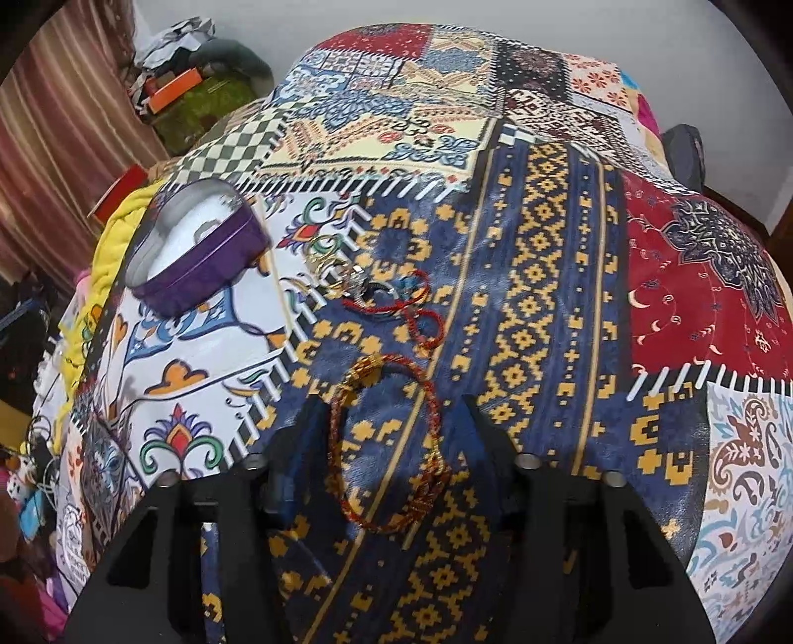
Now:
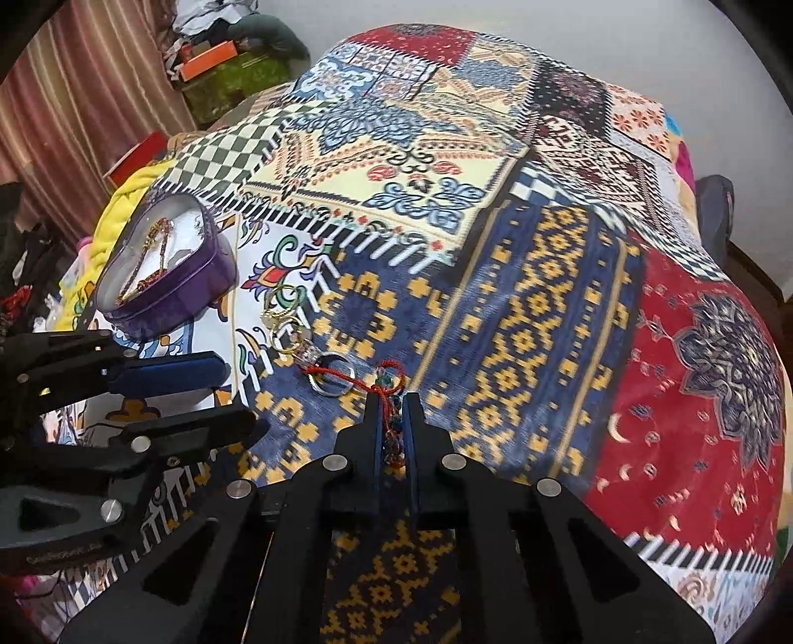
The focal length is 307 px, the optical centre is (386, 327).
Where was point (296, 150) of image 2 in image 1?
[303, 134]
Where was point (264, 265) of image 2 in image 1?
[296, 226]
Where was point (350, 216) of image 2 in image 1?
[372, 169]
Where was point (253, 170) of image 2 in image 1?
[263, 157]
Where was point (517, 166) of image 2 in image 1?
[499, 123]
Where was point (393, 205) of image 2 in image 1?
[408, 156]
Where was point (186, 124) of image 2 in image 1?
[160, 156]
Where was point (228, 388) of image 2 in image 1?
[281, 330]
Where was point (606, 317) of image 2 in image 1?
[601, 217]
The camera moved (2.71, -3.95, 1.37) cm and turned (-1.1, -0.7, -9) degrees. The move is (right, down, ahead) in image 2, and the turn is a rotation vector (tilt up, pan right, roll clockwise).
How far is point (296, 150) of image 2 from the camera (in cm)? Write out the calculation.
Same point in image 1: (303, 134)
Lens distortion: too large to triangulate
Depth by eye ≈ 19.3 cm
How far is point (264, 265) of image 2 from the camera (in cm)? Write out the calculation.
Same point in image 1: (296, 226)
Lens distortion: too large to triangulate
Depth by eye ≈ 16.6 cm
